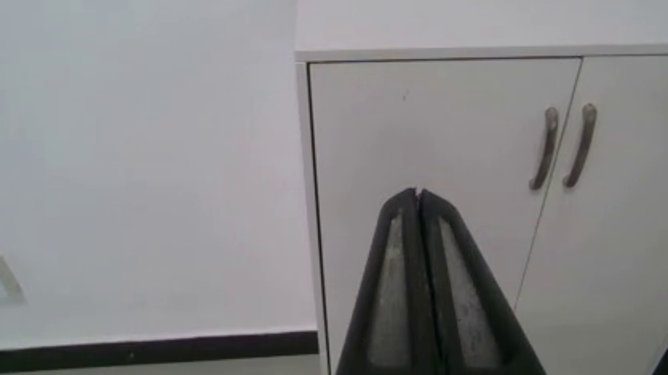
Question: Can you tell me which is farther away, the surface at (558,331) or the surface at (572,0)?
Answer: The surface at (558,331) is deeper.

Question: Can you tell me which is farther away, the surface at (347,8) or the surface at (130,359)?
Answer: The surface at (130,359) is deeper.

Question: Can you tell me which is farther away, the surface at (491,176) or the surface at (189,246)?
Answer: The surface at (189,246) is deeper.

